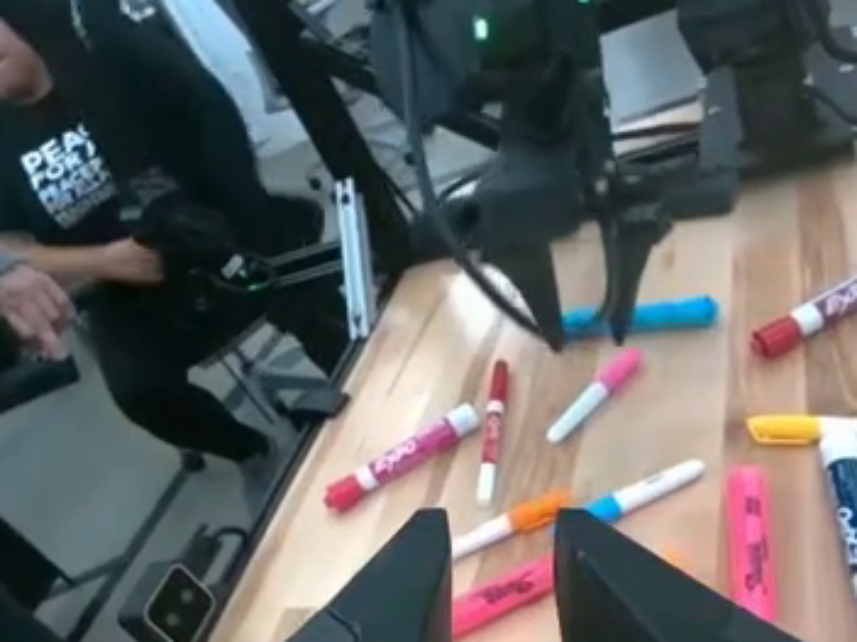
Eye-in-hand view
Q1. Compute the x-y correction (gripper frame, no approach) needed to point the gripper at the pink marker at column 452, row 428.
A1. It's 0.8 cm to the right and 15.3 cm down.

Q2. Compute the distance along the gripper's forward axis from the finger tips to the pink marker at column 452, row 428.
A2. Looks like 40.6 cm.

